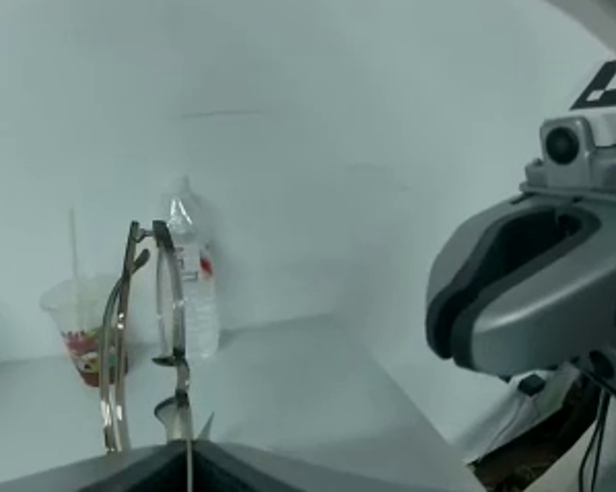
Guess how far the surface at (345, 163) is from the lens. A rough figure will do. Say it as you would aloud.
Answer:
forty-four centimetres
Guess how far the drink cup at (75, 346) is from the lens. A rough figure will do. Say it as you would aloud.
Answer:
twenty-six centimetres
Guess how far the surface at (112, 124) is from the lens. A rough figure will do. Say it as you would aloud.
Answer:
thirty centimetres
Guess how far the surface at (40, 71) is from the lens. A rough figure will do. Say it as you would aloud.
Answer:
twenty-five centimetres
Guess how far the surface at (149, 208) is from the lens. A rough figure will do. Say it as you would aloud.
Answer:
thirty-four centimetres
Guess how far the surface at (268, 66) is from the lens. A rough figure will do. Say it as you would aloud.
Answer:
thirty-six centimetres
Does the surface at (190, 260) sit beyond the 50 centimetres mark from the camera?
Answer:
no
